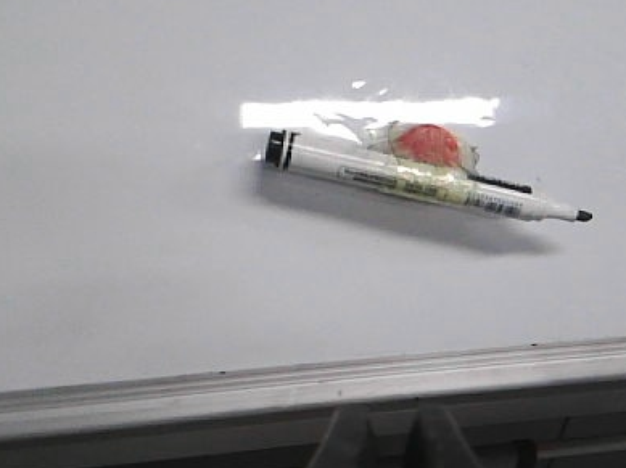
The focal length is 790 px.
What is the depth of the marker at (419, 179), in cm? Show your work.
Physical size: about 13.6 cm
Edges: (267, 146), (591, 218)
Size in pixels = sqrt((591 - 267)^2 + (218 - 146)^2) = 332 px
Depth = focal length * physical size / size in pixels = 790 * 13.6 / 332 = 32.4 cm
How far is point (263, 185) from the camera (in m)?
0.318
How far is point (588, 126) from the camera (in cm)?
34.7
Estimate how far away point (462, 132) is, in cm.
33.4
